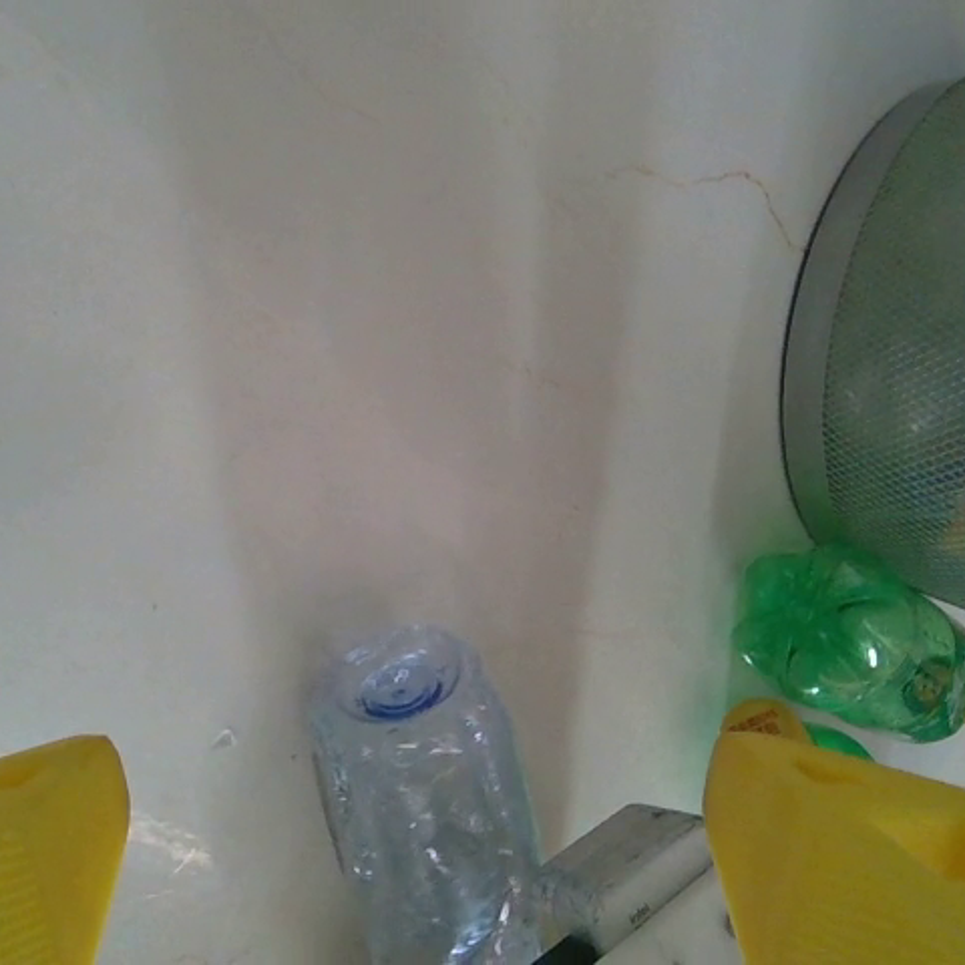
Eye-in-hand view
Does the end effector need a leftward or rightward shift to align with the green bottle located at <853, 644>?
Easy: right.

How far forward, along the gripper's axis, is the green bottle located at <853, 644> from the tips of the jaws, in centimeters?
Around 15.8 cm to go.

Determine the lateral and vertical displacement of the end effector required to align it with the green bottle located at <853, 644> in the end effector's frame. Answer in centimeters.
Move the gripper 15.8 cm to the right and 10.1 cm down.

